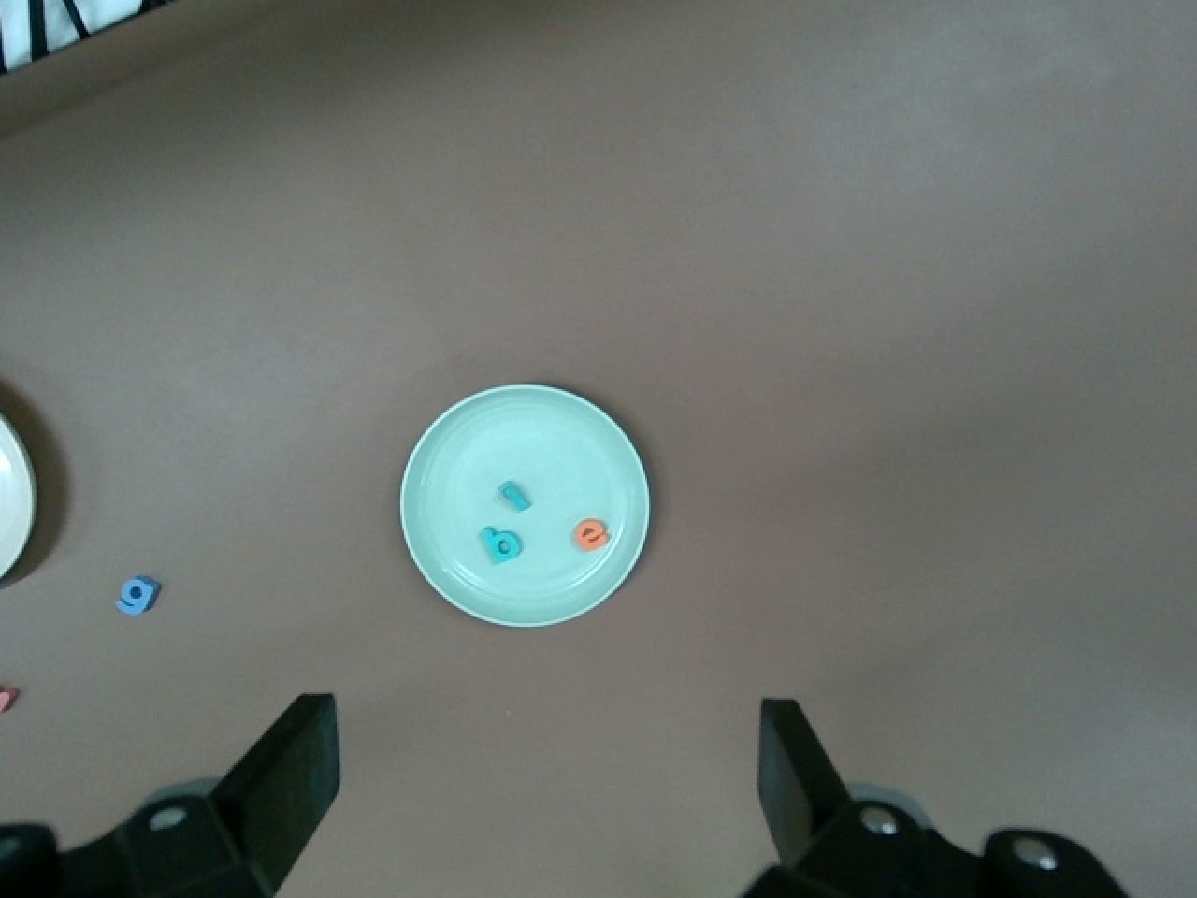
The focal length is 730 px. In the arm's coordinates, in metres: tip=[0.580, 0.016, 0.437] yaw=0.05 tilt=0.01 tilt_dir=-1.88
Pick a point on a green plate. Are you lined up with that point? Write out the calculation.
Green plate: pixel (464, 448)
Going straight down, the gripper lands at: (587, 457)
Offset right in the image: about -0.099 m
Offset up in the image: about 0.008 m
Image right, in the arm's axes = (cos(yaw), sin(yaw)) = (cos(0.05), sin(0.05)) = (0.999, 0.050)
Image up, in the arm's axes = (-sin(yaw), cos(yaw)) = (-0.050, 0.999)
Move = offset right * image right + offset up * image up = -0.099 * (0.999, 0.050) + 0.008 * (-0.050, 0.999) = (-0.099, 0.003) m
New position = tip + move = (0.580, 0.016) + (-0.099, 0.003) = (0.481, 0.019) m
Length of the move = sqrt((-0.099)^2 + 0.003^2) = 0.099 m
Lined up (within 0.02 m)? 0.099 >= 0.02, so no
